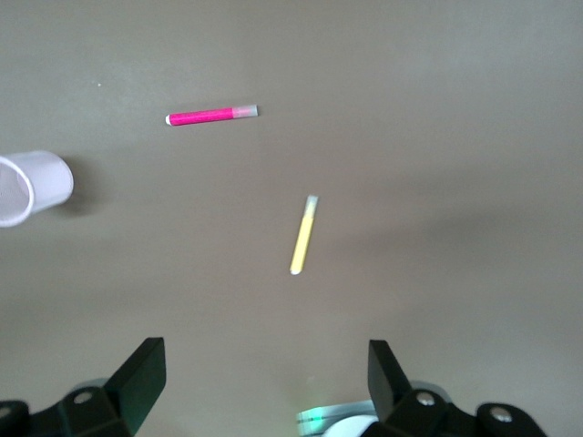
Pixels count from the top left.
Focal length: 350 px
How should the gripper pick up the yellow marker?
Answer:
Gently, across its narrow middle.
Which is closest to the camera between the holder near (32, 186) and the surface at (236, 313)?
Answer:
The holder near (32, 186)
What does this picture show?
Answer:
A pink marker, a yellow marker and a white cup lying on a plain grey surface, with black gripper fingers and a partly hidden pale object at the bottom edge.
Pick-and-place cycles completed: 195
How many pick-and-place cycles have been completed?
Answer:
195 pick-and-place cycles have been completed.
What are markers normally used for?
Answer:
Drawing, colouring or writing.
